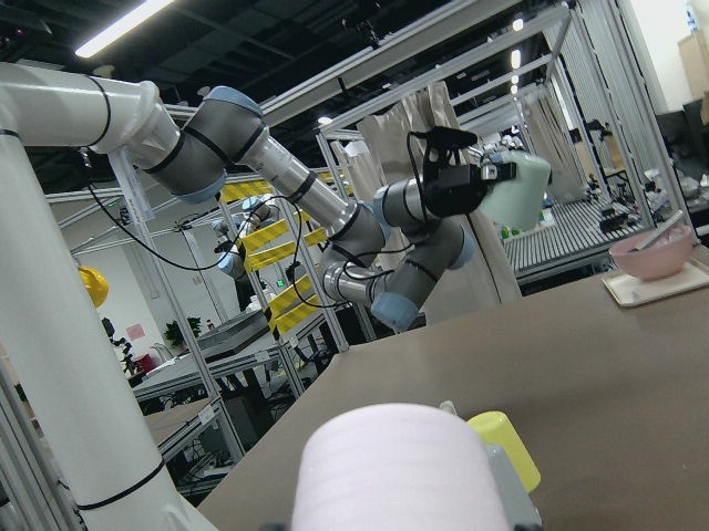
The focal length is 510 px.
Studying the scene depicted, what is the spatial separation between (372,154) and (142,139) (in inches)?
59.49

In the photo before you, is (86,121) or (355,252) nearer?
(86,121)

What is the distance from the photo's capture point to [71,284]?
27.72 inches

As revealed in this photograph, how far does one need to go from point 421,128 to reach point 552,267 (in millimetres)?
804

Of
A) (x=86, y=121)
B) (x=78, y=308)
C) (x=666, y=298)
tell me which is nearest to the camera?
(x=78, y=308)

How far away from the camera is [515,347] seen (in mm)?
1269

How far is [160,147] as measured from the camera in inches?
38.91

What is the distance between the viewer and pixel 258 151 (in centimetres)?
113.6

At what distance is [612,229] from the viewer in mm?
2229

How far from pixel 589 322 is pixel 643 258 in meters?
0.23

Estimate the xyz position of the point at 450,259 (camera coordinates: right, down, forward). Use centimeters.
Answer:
(20.7, -1.0, 112.3)

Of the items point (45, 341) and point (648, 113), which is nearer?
point (45, 341)

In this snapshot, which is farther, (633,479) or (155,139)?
(155,139)

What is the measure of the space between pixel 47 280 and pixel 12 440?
29.8 centimetres

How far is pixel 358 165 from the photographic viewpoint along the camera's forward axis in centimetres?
273.6

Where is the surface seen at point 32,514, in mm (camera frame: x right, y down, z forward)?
(-488, 380, 768)

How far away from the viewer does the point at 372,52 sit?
1628 millimetres

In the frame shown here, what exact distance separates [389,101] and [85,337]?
184.4cm

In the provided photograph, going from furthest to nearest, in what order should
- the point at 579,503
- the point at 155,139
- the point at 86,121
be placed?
the point at 155,139 > the point at 86,121 > the point at 579,503

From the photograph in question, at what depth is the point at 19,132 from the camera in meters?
0.73

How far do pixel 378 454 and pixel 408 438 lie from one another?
0.01 m

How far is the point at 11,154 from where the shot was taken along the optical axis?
679mm

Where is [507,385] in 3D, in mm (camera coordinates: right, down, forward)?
(320, 257, 1080)
